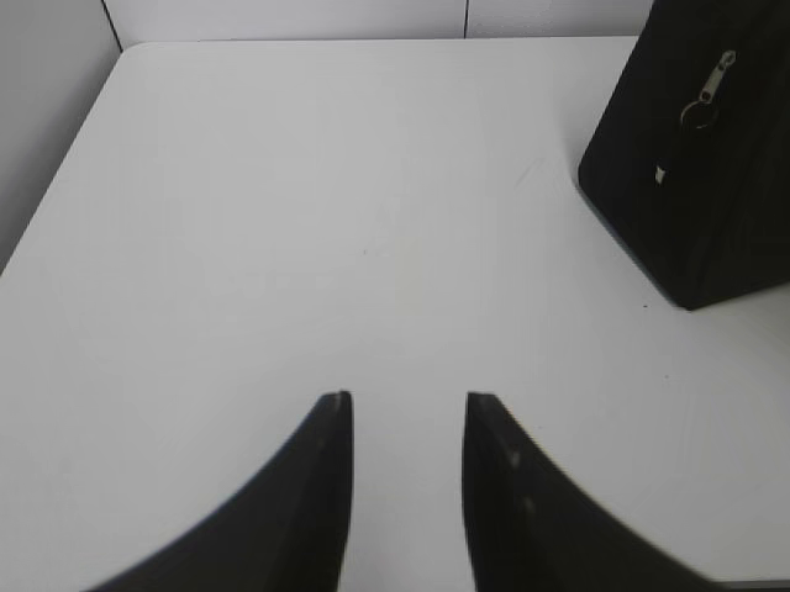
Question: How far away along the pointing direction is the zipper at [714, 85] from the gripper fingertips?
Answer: 28.9 centimeters.

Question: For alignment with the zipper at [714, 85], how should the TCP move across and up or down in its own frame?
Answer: Right by 18.8 centimeters, up by 5.0 centimeters.

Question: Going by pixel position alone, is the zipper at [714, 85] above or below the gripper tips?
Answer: Above.

